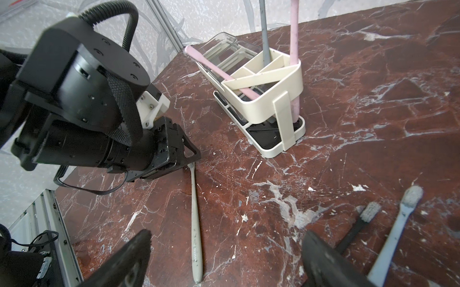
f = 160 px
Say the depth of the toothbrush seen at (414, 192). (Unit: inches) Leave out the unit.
6.3
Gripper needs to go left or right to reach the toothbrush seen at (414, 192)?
right
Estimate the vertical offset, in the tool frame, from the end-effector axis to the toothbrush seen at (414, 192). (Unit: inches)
0.9 down
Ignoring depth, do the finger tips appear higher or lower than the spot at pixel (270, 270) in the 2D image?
higher
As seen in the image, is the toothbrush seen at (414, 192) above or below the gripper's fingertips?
above
